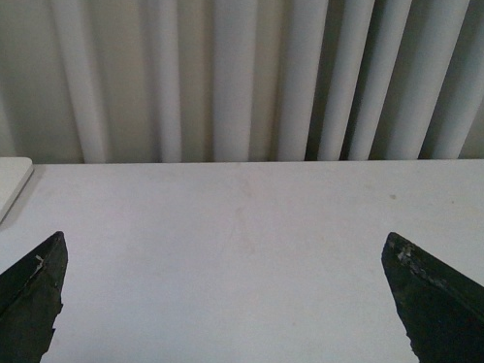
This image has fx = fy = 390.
> Say how far the tool tip is from the smooth white slab at (214, 272). Report lengths in meters. Round it.
roughly 0.33 m
